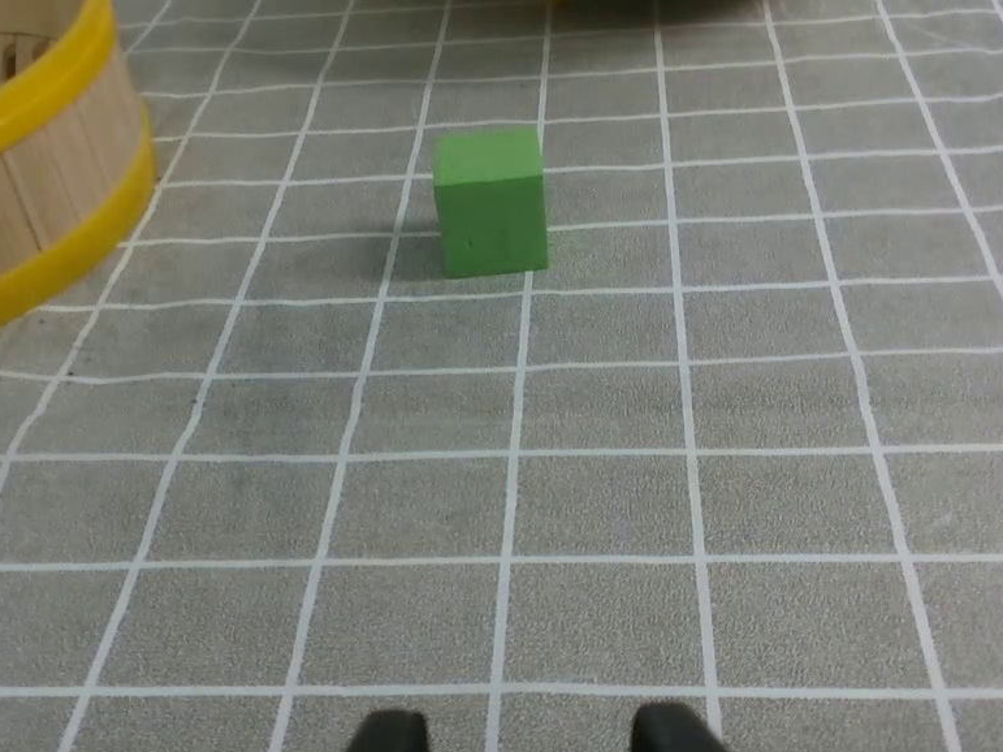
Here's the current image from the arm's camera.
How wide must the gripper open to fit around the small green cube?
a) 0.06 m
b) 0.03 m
b) 0.03 m
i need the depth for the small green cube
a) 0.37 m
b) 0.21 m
a) 0.37 m
